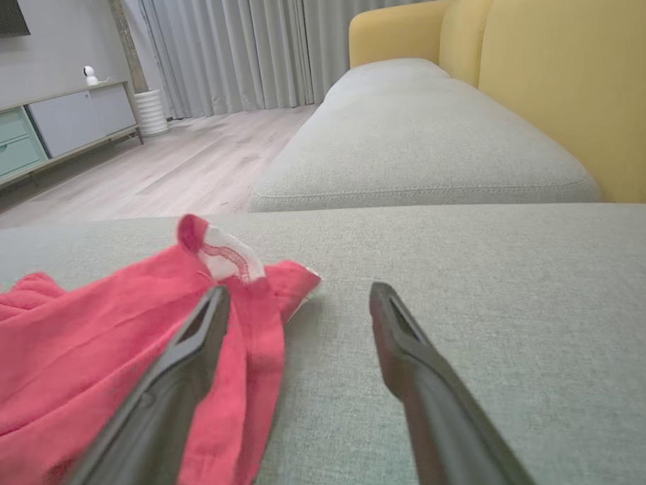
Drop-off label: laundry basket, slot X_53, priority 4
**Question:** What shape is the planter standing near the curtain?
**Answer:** The planter is roughly cylindrical.

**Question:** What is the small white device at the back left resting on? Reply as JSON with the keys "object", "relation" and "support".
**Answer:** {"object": "small white device", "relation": "on", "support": "low cabinet"}

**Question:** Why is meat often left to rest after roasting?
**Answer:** So it keeps more of its juices.

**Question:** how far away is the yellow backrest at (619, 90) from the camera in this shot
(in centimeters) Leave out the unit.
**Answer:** 54.2

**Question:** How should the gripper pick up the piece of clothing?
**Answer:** Pinch a raised fold and lift gently.

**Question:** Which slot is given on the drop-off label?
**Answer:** X_53

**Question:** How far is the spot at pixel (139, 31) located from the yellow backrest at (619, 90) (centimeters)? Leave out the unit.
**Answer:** 390.1

